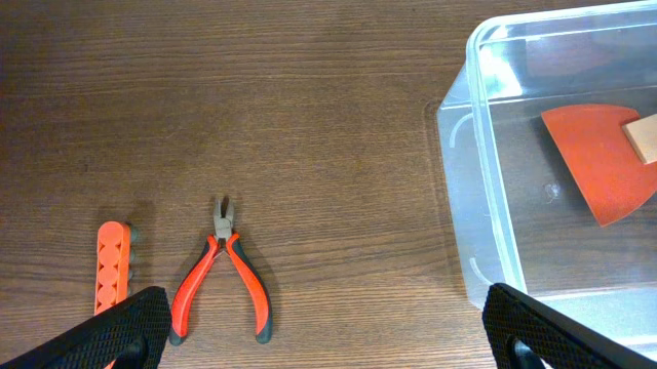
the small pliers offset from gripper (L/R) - Left: 3 in
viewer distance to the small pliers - 10 in
